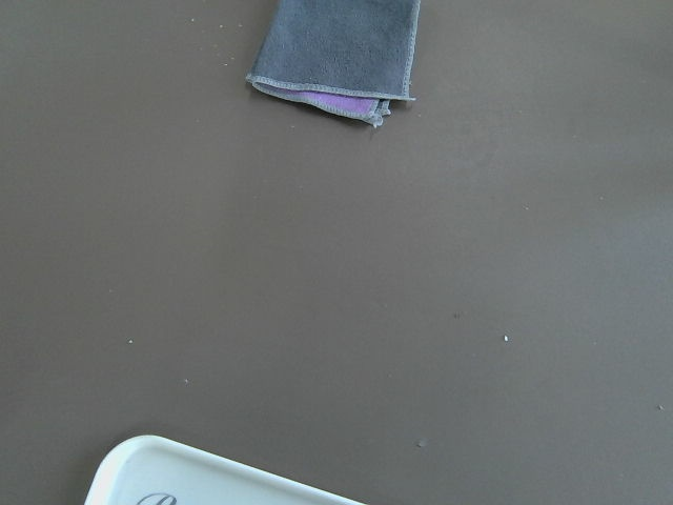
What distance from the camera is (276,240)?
0.38 metres

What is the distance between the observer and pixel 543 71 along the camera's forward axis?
1.342 feet

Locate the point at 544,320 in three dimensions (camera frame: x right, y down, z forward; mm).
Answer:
(152, 51, 356)

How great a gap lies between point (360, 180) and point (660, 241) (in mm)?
234

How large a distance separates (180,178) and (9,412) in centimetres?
21.3

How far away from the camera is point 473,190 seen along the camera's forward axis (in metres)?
0.38

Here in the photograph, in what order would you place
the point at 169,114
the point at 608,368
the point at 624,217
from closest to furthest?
the point at 608,368
the point at 624,217
the point at 169,114

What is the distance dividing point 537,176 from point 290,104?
0.689 feet

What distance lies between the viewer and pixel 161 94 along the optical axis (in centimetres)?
41.5

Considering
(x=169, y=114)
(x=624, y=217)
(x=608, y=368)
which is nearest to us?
(x=608, y=368)

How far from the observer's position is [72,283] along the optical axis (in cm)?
37.5

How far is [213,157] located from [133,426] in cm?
21.4

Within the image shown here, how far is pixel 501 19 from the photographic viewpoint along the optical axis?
42.3 cm

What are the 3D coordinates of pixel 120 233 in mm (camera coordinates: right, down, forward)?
(-171, -14, 384)

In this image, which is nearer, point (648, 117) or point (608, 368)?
point (608, 368)

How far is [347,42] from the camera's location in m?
0.41

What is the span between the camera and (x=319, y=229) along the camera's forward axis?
1.246 feet

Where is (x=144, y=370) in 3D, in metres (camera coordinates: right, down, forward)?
(-0.141, 0.088, 0.356)

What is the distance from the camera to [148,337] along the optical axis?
1.190 ft

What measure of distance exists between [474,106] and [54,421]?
0.40 m

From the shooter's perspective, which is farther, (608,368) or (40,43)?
(40,43)

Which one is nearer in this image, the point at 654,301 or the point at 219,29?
the point at 654,301

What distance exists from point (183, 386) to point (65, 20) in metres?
0.35
